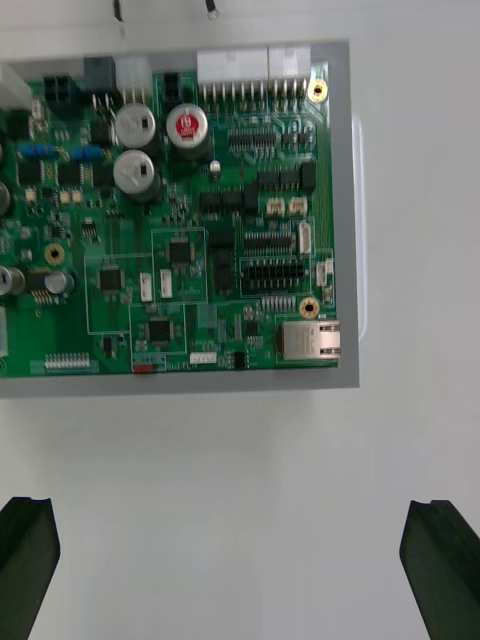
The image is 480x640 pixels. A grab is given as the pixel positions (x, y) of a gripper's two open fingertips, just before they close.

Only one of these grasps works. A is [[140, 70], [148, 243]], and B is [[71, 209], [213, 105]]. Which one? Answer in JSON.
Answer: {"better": "A", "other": "blocked"}

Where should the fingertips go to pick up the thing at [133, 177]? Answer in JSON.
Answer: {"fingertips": [[125, 245], [157, 70]]}

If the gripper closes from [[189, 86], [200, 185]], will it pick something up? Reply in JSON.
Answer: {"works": true}

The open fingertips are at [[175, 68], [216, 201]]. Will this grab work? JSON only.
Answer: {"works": true}

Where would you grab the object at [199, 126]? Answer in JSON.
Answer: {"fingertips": [[190, 201], [193, 71]]}

